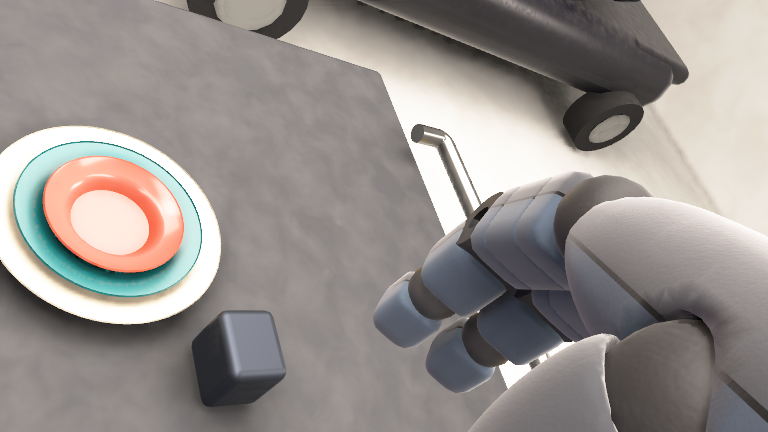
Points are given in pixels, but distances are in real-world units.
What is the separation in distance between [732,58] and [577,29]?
243.6cm

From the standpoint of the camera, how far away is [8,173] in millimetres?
518

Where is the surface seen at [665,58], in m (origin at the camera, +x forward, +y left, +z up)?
(3.829, -1.595, 0.892)

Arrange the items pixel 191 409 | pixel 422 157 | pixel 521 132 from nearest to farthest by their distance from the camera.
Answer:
pixel 191 409 < pixel 422 157 < pixel 521 132

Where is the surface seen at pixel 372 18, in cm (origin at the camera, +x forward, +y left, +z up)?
(332.9, 5.7, 97.3)

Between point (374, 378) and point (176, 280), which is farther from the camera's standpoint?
point (374, 378)

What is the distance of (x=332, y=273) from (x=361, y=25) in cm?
269.7

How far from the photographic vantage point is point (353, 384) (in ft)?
2.080

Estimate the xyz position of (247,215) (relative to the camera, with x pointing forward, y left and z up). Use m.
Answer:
(0.672, 0.136, 0.001)

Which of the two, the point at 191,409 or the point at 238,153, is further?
the point at 238,153

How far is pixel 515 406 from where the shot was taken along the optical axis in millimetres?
76

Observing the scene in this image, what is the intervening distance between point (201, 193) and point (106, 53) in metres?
0.188

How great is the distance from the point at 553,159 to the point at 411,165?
2952 mm

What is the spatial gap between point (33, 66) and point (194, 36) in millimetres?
207

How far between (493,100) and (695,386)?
3.699 m

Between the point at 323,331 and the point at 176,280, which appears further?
the point at 323,331

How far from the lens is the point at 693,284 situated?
2.94 inches

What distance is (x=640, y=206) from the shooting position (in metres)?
0.098

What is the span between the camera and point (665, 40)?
4074 mm

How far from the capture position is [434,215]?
0.875 meters

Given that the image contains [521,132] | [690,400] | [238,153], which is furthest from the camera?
[521,132]

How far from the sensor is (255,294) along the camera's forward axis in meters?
0.623

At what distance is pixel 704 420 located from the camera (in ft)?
0.207
